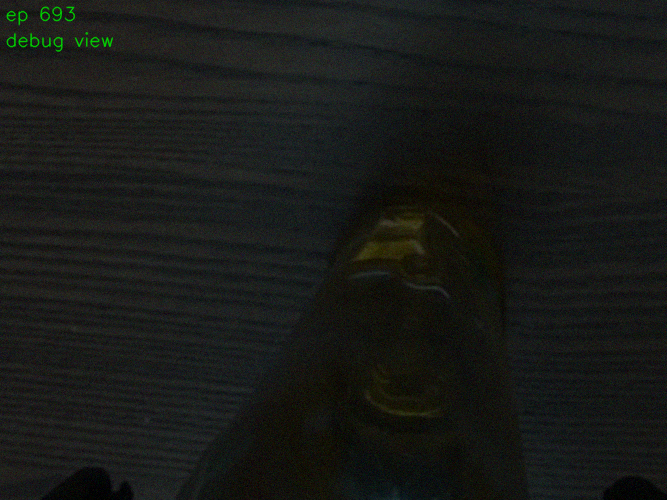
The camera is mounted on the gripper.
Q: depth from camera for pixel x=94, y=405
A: About 0.224 m.
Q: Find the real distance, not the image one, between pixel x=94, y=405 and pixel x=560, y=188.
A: About 0.143 m.
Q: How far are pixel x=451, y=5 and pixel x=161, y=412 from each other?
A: About 0.136 m.
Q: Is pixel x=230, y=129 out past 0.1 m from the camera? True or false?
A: True.
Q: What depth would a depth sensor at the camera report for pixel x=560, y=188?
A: About 0.188 m.
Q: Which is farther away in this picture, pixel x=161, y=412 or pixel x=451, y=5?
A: Pixel x=161, y=412.
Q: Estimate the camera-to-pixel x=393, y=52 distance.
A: About 0.186 m.
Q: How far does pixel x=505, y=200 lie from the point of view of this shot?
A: About 0.191 m.
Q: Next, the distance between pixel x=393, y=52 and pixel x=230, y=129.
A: About 0.046 m.
